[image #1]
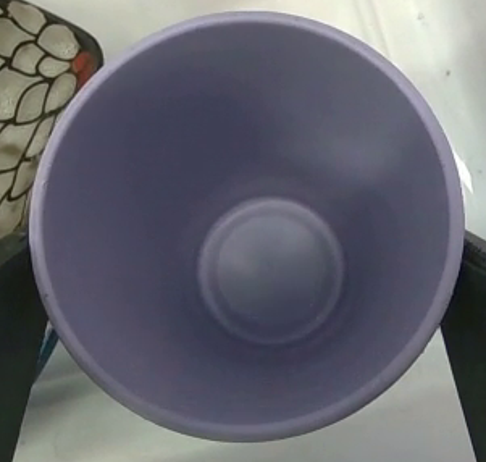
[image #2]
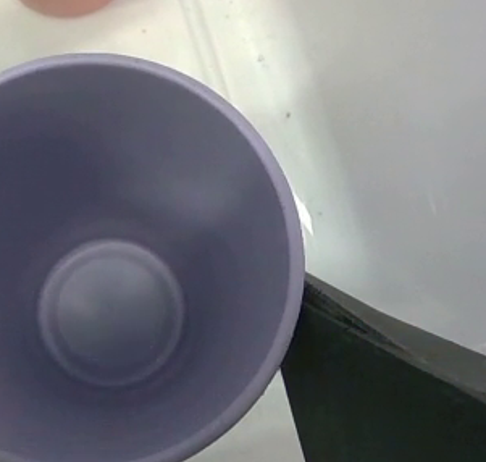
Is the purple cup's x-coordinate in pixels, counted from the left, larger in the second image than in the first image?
no
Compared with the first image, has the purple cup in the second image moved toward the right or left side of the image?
left
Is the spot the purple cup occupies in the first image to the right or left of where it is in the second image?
right
